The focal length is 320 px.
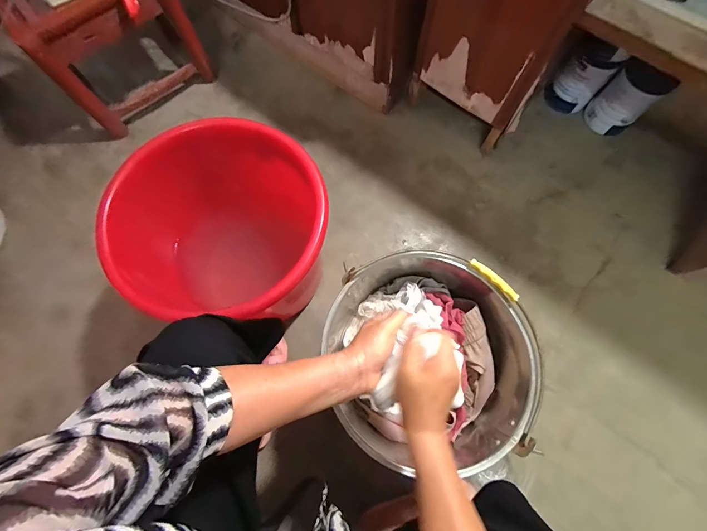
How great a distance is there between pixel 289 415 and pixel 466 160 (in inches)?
34.47

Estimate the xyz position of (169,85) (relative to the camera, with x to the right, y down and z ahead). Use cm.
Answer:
(-56.8, -55.5, 97.0)

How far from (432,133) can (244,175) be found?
1.976 ft

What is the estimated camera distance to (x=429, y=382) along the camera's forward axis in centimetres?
34.0

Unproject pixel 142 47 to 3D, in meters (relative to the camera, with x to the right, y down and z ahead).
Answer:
(-0.706, -0.728, 1.051)

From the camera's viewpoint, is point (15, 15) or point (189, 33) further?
point (189, 33)

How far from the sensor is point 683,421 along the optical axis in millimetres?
685

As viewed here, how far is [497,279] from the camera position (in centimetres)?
50.9

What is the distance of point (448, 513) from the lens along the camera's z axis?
0.967ft

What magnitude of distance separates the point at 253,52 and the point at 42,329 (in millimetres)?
1029

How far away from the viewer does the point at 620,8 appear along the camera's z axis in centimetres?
53.7

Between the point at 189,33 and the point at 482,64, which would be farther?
the point at 189,33

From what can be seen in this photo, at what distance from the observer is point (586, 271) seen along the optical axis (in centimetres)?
77.6

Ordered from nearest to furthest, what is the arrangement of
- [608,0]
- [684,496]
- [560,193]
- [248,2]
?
[608,0]
[684,496]
[560,193]
[248,2]

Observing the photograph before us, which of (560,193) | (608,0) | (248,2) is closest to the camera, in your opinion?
(608,0)

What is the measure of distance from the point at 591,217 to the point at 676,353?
1.194ft

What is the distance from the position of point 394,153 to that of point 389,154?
16 millimetres

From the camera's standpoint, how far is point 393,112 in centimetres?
98.9

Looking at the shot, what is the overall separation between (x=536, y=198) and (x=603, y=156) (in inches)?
11.74

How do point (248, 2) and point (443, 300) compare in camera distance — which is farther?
point (248, 2)

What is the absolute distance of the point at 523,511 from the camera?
43.6cm

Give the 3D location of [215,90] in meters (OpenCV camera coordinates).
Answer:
(-0.455, -0.574, 1.035)

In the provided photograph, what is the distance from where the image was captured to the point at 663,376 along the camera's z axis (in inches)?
27.07
